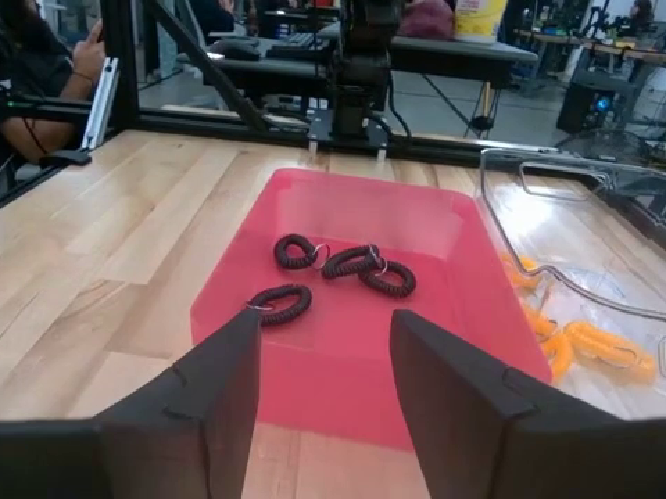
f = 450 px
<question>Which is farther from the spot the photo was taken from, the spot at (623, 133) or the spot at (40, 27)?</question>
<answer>The spot at (623, 133)</answer>
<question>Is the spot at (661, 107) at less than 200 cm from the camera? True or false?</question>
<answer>False</answer>
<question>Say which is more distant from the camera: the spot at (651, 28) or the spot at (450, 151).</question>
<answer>The spot at (651, 28)</answer>
